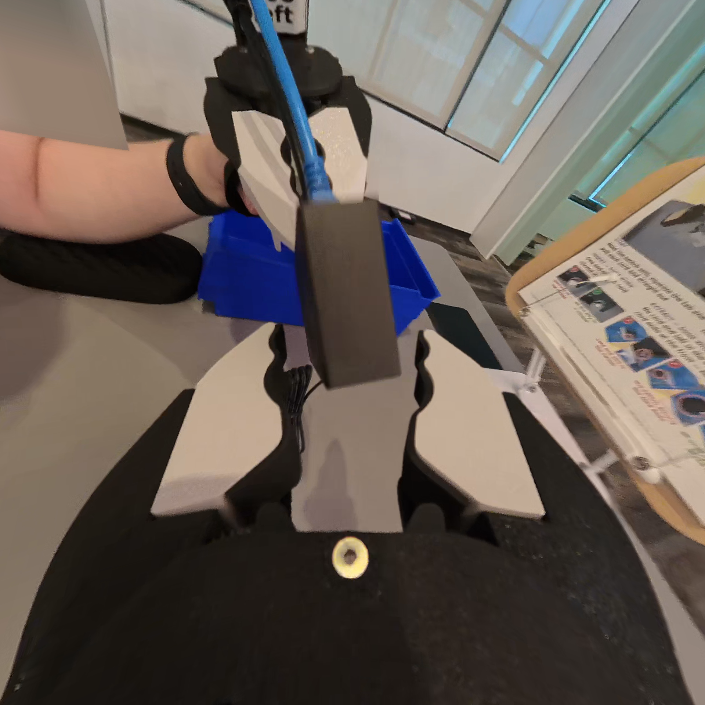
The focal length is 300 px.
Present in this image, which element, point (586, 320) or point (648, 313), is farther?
point (586, 320)

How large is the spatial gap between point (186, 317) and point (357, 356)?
331 millimetres

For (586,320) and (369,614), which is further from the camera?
(586,320)

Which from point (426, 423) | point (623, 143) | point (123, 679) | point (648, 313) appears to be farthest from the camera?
point (623, 143)

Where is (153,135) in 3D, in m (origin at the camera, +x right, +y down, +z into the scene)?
(-1.446, -1.580, 2.152)

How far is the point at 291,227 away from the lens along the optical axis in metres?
0.144

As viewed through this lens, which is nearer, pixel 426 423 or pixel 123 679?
pixel 123 679

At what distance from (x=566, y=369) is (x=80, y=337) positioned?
19.52 inches

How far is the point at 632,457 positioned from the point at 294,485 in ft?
1.068

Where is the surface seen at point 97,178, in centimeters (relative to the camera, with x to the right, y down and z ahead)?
(-23.8, -16.2, 27.6)

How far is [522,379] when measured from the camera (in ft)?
1.727

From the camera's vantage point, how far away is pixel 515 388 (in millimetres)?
501

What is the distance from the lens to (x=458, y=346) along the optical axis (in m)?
0.523

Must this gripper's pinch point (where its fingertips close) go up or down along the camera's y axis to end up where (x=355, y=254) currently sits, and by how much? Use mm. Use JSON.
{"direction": "up", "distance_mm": 17}

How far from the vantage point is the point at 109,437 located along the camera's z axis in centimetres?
24.3

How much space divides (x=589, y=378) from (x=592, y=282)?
0.381 ft

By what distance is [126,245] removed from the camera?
0.356m

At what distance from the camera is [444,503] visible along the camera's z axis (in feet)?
0.218

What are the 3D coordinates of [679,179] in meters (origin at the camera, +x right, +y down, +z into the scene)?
(0.348, -0.185, 0.315)

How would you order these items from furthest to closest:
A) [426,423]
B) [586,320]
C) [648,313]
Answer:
[586,320]
[648,313]
[426,423]

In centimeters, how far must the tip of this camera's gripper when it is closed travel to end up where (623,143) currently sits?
457.6

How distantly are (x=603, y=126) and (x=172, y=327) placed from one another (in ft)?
12.385

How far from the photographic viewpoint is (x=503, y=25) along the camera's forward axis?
87.08 inches

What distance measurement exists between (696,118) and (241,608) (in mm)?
5212

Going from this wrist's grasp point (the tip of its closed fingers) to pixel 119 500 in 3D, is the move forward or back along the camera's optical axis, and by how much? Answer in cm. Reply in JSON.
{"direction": "back", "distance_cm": 8.3}

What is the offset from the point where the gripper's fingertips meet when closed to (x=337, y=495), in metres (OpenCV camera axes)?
(-0.014, 0.146, 0.139)

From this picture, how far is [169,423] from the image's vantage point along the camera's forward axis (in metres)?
0.077
